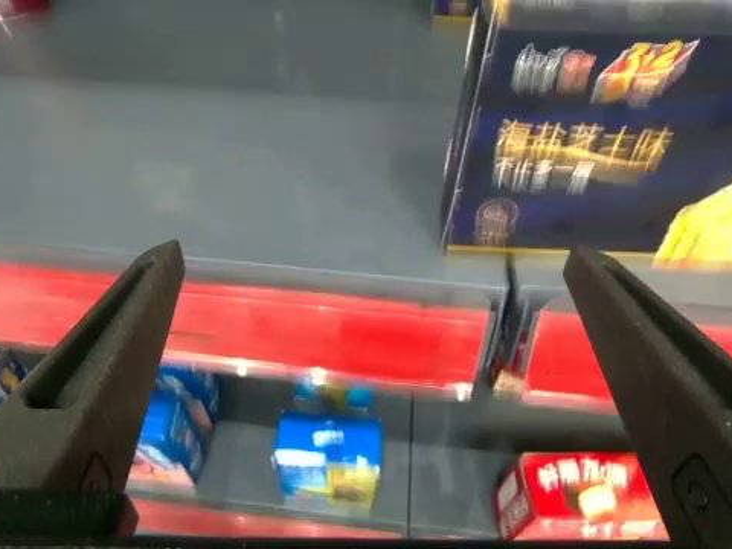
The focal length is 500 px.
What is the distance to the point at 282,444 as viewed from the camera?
433 millimetres

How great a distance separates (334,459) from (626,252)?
0.304m

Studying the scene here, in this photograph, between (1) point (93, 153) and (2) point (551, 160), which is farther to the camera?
(1) point (93, 153)

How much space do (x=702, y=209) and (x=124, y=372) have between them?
207mm

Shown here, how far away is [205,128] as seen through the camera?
279 millimetres

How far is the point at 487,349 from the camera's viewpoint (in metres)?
0.213

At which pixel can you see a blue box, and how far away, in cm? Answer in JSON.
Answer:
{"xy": [619, 138], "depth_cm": 17.5}

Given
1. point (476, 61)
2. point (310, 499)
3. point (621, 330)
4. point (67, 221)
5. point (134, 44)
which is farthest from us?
point (310, 499)

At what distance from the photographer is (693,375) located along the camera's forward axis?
0.085 meters

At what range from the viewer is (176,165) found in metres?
0.258

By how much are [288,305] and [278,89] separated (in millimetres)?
161

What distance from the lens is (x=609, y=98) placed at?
6.50 inches

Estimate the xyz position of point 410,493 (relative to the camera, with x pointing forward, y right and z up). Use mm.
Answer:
(510, 45, -224)

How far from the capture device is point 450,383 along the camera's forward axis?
225 millimetres

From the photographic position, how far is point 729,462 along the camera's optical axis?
7.3 centimetres

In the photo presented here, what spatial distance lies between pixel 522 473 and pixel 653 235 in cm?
30.9

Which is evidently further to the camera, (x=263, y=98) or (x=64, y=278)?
(x=263, y=98)

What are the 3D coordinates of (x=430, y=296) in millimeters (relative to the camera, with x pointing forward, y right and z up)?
(207, 26, -9)
